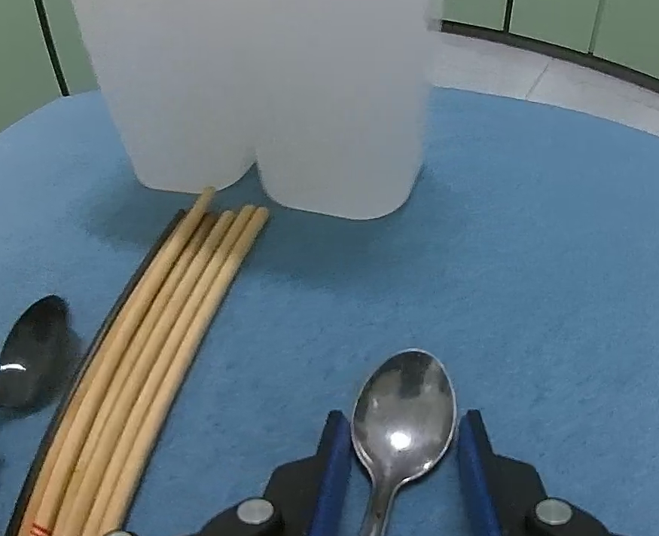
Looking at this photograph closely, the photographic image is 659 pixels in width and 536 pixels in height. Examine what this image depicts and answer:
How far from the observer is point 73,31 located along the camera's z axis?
3.583ft

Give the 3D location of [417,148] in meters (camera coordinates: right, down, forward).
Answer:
(0.032, -0.045, 0.166)

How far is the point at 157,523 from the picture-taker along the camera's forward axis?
0.107 m

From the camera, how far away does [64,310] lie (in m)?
0.152

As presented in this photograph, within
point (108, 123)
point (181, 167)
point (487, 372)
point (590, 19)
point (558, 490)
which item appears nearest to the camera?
point (558, 490)

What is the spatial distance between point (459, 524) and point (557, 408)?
0.046 meters

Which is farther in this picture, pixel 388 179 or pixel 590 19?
pixel 590 19

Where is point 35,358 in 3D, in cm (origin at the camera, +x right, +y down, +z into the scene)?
(-10.7, 2.8, 13.9)

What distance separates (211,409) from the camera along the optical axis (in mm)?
130

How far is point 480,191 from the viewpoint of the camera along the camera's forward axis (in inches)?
7.37

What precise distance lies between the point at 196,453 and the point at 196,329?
4.1 centimetres

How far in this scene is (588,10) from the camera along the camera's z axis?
4.526ft

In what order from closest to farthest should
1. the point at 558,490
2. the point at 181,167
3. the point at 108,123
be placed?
the point at 558,490
the point at 181,167
the point at 108,123

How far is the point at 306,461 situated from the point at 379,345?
54 mm

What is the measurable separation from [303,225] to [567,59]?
1880 mm

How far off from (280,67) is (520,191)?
4.41 inches

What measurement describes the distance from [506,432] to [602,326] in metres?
0.054

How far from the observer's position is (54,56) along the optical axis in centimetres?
108.2

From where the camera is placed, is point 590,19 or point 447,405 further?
point 590,19

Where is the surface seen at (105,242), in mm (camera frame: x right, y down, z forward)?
(-101, -13, 189)

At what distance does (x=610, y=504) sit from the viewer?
95 mm

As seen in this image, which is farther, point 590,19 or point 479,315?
point 590,19

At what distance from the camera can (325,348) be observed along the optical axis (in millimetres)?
141
